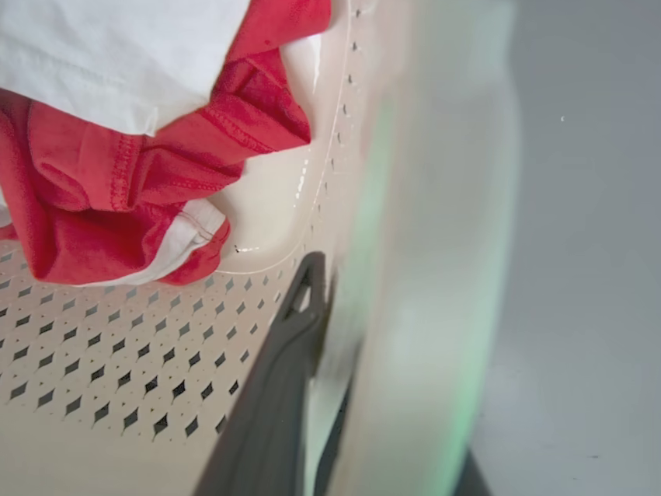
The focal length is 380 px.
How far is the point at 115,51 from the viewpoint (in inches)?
5.76

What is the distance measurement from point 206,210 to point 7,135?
0.284 ft

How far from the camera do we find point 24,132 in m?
0.161

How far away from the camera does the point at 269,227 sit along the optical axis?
228mm

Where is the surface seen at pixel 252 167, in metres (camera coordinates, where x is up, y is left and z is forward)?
(0.043, 0.042, 0.206)

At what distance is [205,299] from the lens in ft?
0.755

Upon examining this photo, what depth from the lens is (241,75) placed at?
0.172 meters

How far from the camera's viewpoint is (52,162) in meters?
0.160

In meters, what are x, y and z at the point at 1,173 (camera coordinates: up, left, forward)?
(0.032, 0.140, 0.160)

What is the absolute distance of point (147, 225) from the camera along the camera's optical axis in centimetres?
19.2

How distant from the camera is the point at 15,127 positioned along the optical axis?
159 mm

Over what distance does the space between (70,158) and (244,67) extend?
0.084 meters

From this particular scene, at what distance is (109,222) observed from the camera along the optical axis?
18.7 centimetres

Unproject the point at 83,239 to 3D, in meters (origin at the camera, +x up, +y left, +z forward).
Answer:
(0.004, 0.116, 0.179)
